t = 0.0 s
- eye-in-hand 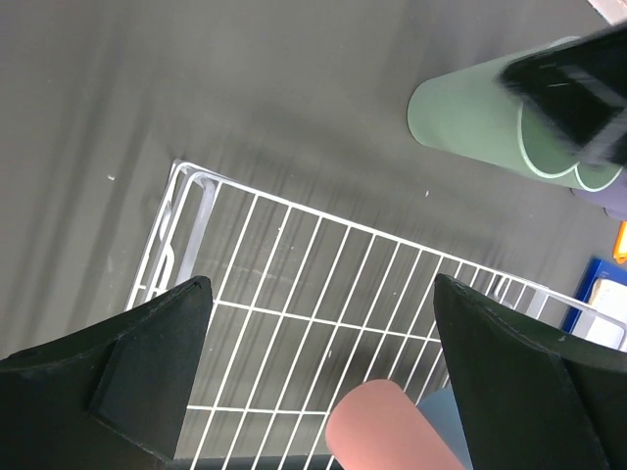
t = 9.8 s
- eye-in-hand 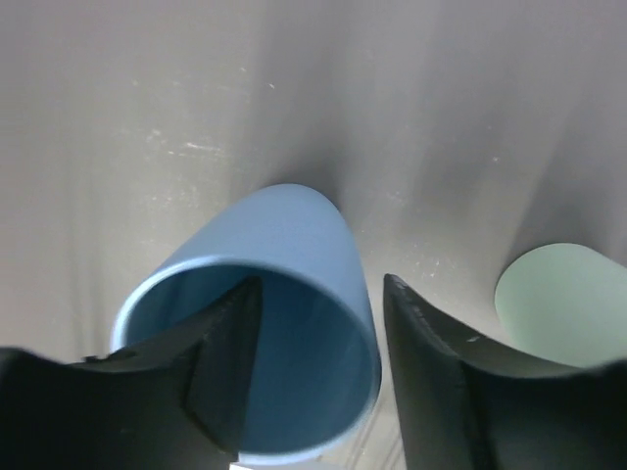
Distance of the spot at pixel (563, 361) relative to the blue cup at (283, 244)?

about 112 mm

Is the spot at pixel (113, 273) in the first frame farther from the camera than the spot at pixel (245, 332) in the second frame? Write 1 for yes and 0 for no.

1

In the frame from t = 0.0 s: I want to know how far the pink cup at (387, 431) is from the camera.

about 302 mm

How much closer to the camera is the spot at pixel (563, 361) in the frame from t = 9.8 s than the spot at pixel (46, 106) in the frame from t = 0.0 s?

97 mm

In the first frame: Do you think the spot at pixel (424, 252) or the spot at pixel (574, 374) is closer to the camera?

the spot at pixel (574, 374)

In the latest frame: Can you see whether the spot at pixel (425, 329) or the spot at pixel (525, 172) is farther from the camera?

the spot at pixel (525, 172)

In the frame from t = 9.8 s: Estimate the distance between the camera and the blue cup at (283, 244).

about 106 mm

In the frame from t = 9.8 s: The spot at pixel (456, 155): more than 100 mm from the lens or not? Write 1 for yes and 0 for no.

1

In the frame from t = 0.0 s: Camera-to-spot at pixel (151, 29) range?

about 247 mm

